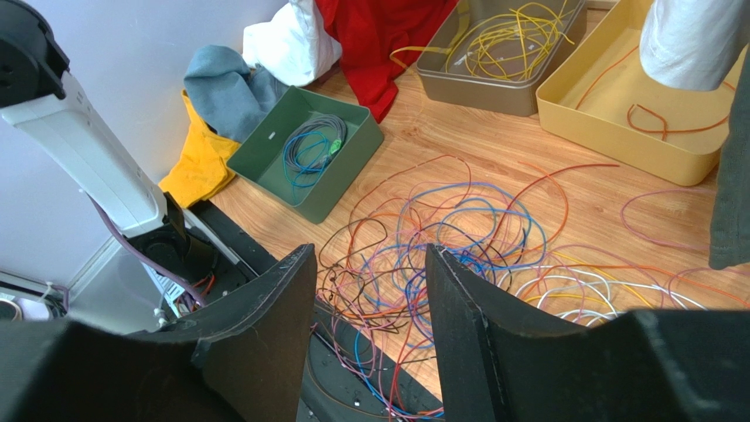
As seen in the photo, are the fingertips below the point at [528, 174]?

Yes.

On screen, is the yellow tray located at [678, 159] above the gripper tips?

Yes.

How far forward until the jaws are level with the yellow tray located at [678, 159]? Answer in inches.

About 7.1 inches, forward only.

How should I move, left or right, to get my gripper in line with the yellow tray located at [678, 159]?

Hmm, right.

